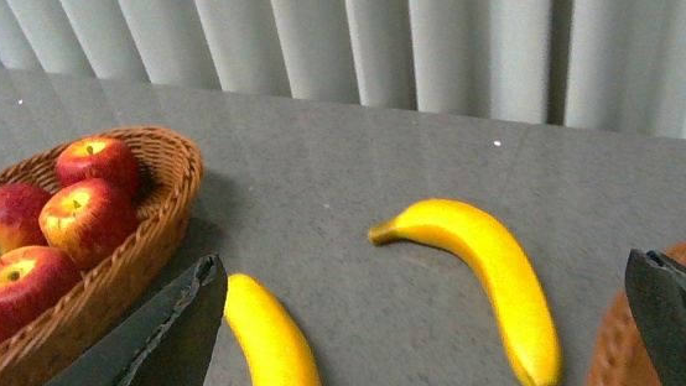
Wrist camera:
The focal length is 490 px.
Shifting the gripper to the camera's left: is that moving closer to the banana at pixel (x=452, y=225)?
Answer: no
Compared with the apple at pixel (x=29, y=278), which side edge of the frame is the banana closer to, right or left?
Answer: right
